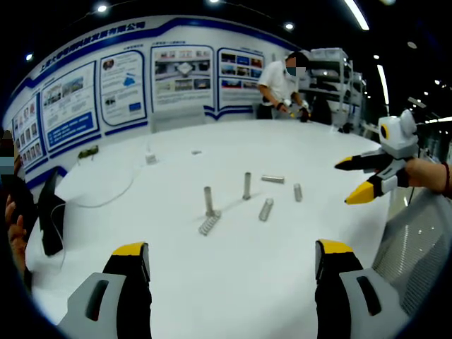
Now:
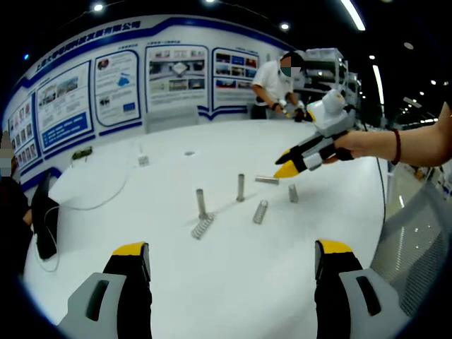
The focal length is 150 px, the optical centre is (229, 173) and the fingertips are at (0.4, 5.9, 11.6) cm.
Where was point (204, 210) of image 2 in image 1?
[211, 208]
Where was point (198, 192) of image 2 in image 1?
[205, 190]
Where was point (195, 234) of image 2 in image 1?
[203, 230]
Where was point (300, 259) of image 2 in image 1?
[303, 257]
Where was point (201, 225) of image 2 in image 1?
[208, 222]
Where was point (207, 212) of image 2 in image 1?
[215, 210]
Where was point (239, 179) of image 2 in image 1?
[245, 178]
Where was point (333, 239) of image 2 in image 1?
[334, 239]
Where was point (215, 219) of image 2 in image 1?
[222, 216]
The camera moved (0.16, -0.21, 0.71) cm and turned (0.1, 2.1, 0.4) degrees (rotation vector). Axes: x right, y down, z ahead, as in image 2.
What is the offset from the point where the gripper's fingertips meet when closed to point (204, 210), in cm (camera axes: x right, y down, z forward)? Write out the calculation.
In image 1: (211, 208)
Lens distortion: small
With the camera's turn undone = (211, 208) rotated by (-0.1, -2.1, -0.4) degrees = (206, 209)
Disparity in x = 206 - 204 = 2 px, too small to triangulate
Depth by eye ≈ 24.7 cm
Right of the camera ≈ -4.3 cm
Down from the camera ≈ 6.4 cm
Offset = (right, down, depth) - fingertips = (-4.3, 6.4, 24.7) - (0.4, 5.9, 11.6) = (-4.7, 0.5, 13.1) cm
Would the fingertips close on that exact spot? no
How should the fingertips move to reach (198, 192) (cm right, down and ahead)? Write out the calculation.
In image 1: (205, 190)
Lens distortion: small
With the camera's turn undone = (205, 190) rotated by (-0.1, -2.1, -0.4) degrees = (199, 191)
Disparity in x = 199 - 198 = 1 px, too small to triangulate
Depth by eye ≈ 22.9 cm
Right of the camera ≈ -4.9 cm
Down from the camera ≈ 3.0 cm
Offset = (right, down, depth) - fingertips = (-4.9, 3.0, 22.9) - (0.4, 5.9, 11.6) = (-5.3, -2.9, 11.3) cm
Would the fingertips close on that exact spot? no
